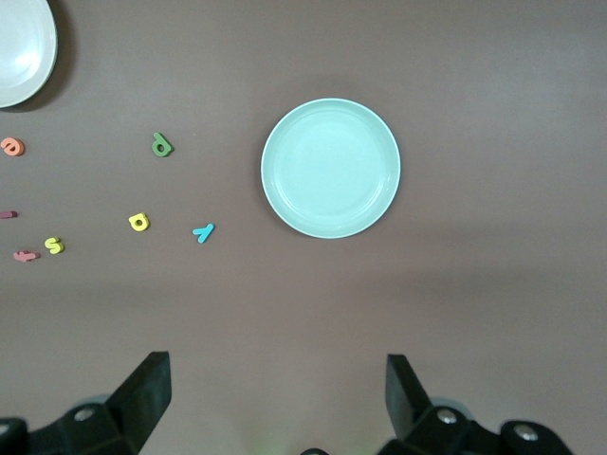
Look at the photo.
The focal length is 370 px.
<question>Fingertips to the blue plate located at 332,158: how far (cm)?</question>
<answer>About 41.3 cm</answer>
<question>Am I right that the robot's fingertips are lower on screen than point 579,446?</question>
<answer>No</answer>
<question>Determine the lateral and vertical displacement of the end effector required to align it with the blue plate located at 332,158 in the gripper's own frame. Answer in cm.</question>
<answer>5.3 cm right; 11.8 cm up</answer>
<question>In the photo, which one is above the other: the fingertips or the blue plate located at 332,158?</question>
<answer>The blue plate located at 332,158</answer>
